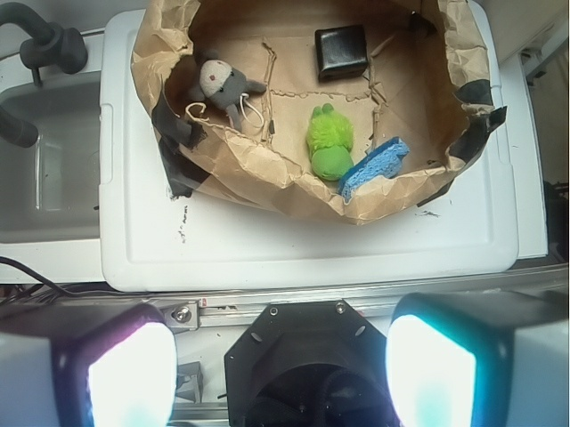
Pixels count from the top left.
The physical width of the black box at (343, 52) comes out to 1.9 inches.
